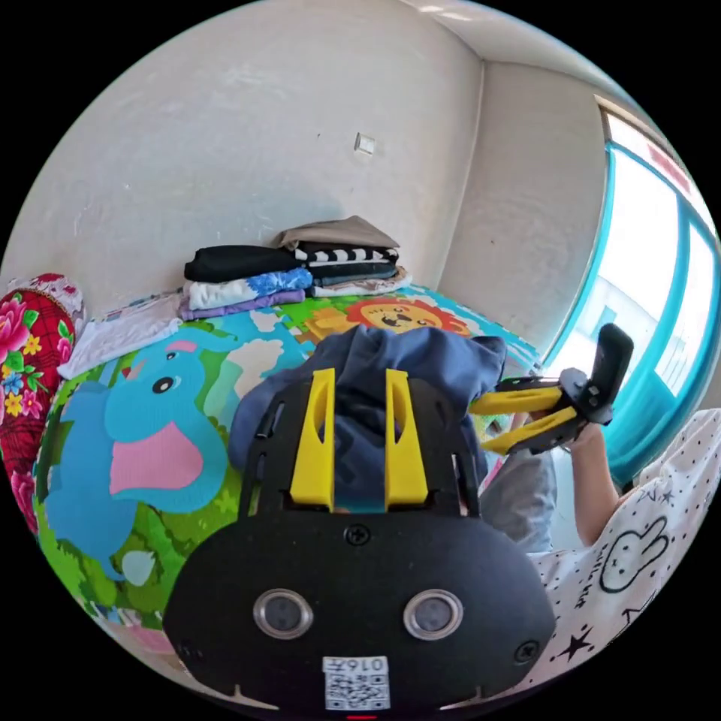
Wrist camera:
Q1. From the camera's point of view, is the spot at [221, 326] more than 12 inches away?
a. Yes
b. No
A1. a

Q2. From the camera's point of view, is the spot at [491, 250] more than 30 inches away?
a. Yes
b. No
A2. a

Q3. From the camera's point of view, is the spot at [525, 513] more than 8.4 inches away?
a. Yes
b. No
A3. a

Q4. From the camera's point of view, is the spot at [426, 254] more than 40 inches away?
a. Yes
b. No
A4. a

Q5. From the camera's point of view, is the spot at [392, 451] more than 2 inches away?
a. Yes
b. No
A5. a

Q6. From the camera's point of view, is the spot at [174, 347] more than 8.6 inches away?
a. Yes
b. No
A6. a

